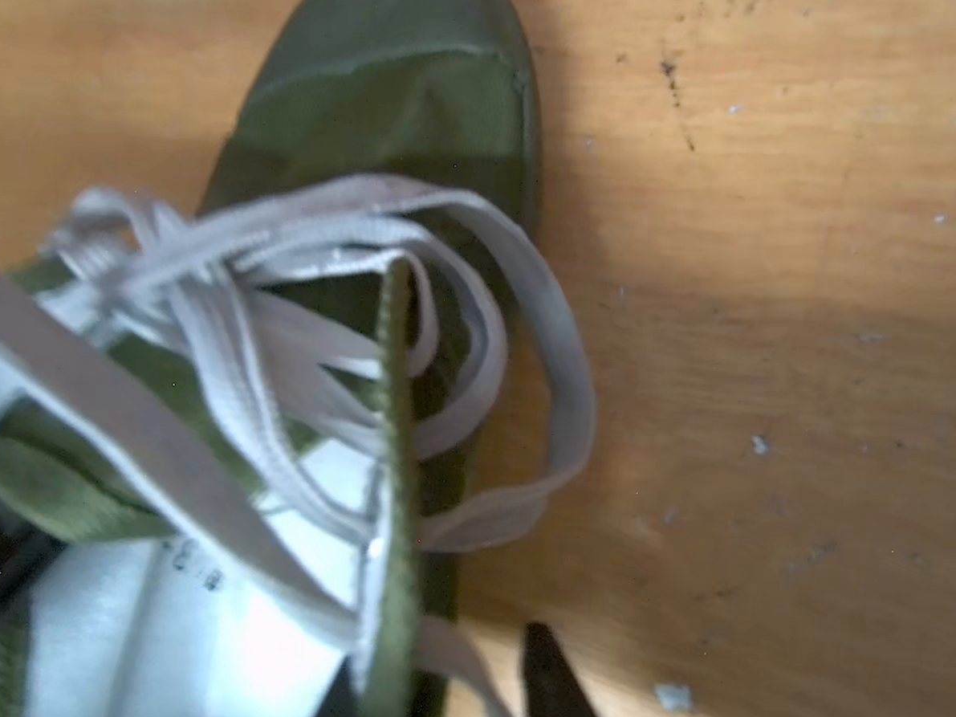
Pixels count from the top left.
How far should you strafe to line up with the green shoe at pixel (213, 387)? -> To be in line with the green shoe at pixel (213, 387), the fingertips should slide 3.9 centimetres left.
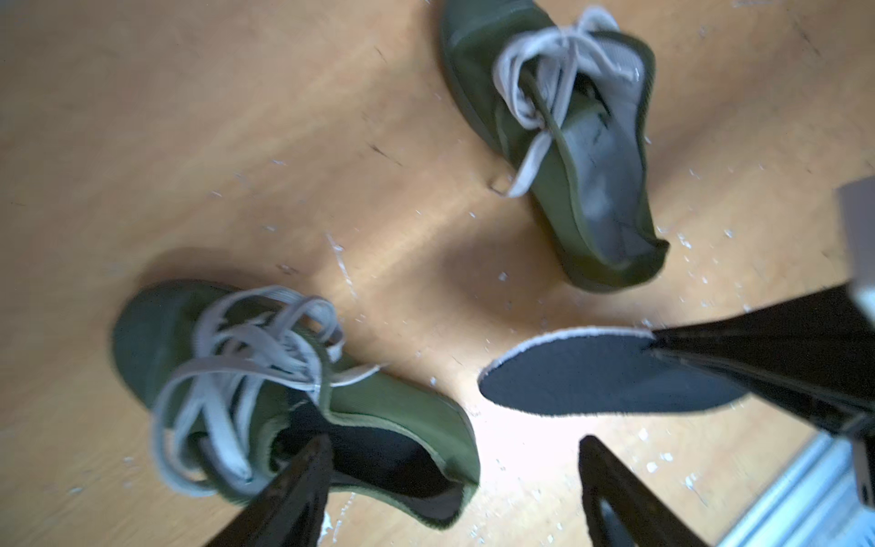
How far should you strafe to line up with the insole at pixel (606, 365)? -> To be in line with the insole at pixel (606, 365), the fingertips should slide 8.9 centimetres right.
